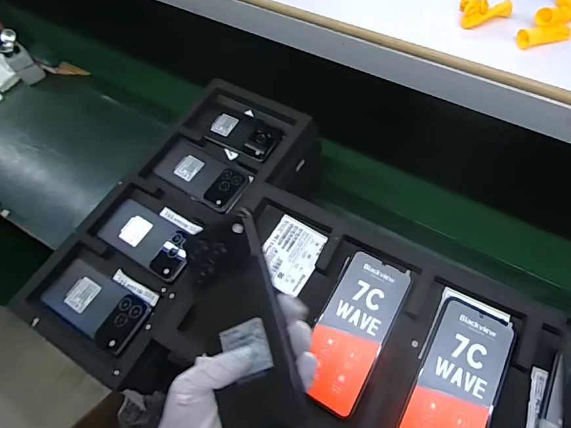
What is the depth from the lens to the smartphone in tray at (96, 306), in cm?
56.9
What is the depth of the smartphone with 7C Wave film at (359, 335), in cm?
43.8
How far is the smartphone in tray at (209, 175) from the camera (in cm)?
67.1
